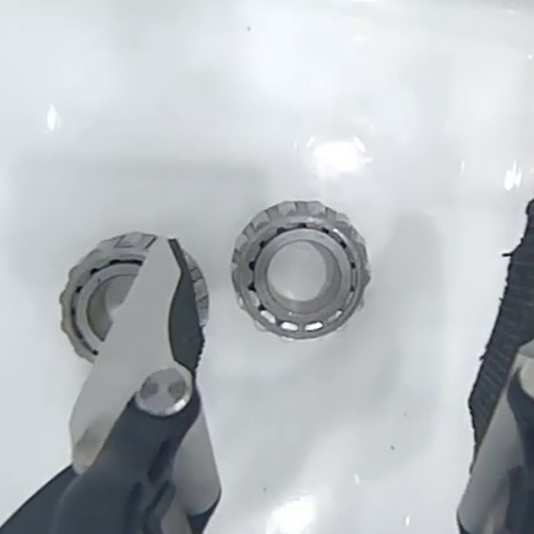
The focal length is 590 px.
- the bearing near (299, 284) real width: 3.6cm
